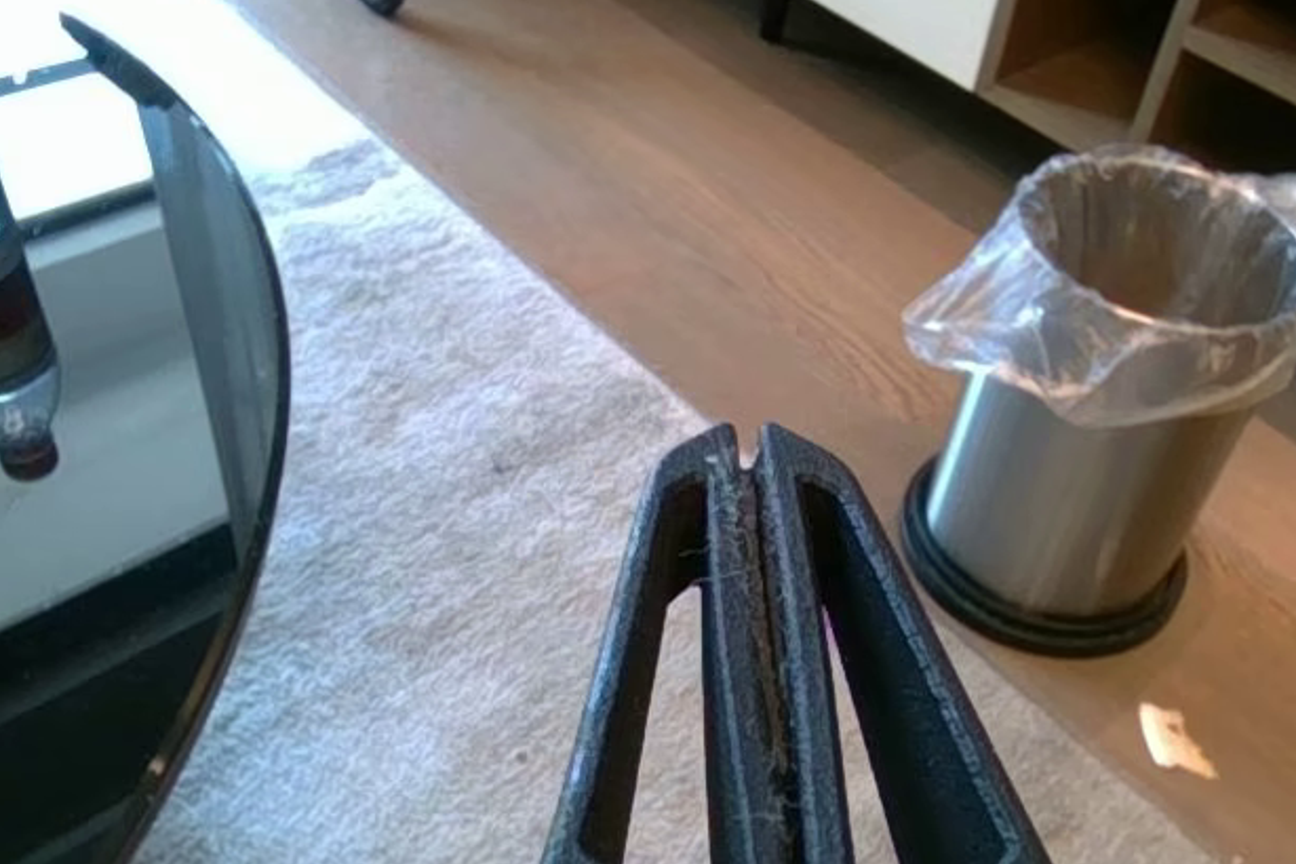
Q1. The trash bin at 1025,534 — real length? Measure in millimetres. A rough figure will do.
A1. approx. 360 millimetres

Q2. Give me the range from the camera to the trash bin at 1025,534. Measure in millimetres. A rough figure will do.
A2. approx. 1000 millimetres

